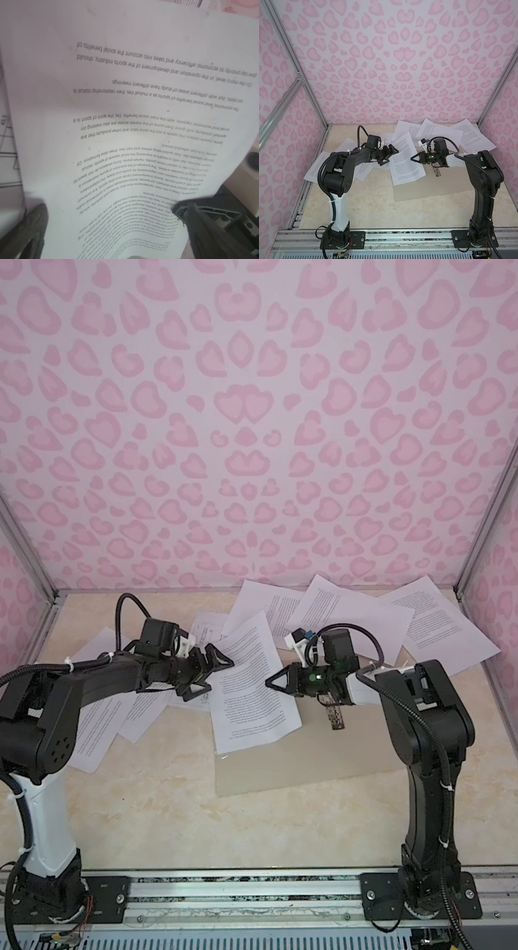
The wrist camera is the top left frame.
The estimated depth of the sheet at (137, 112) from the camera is 5.2 in.
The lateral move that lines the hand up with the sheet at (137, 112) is 0.8 in right.
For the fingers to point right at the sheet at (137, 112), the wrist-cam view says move up.
